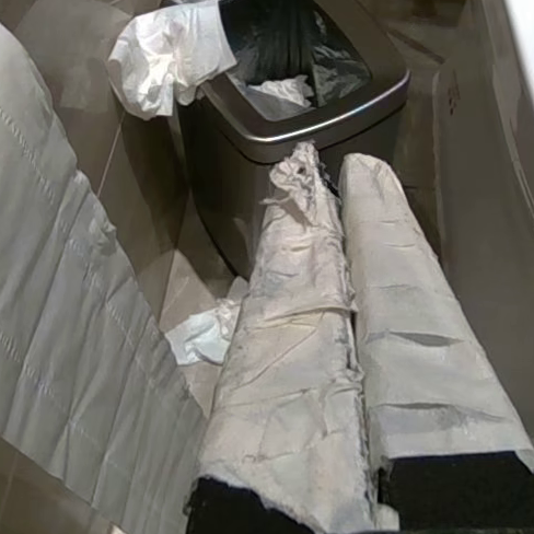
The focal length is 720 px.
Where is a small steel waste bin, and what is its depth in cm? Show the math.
Location: (350, 80)
Edges: (185, 154), (364, 8)
Size in the image = √((364 − 185)² + (154 − 8)²) = 231 px
Physical size ≈ 21.7 cm
Depth = focal length × physical size ÷ size in the image = 720 × 21.7 ÷ 231 = 67.6 cm
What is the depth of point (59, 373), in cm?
27.7
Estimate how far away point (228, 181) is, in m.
0.66
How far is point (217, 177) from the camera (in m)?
0.67
